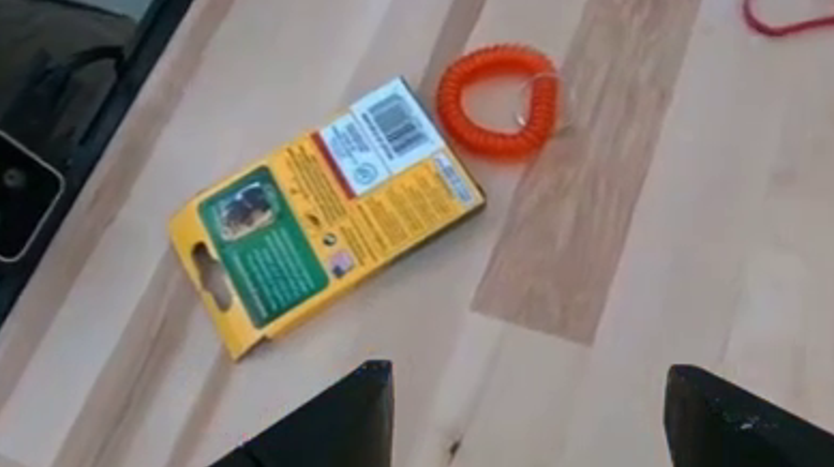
> Teleop here — fingers closer to the yellow-and-green card box at (x=301, y=226) or the orange coil at (x=500, y=58)?
the yellow-and-green card box
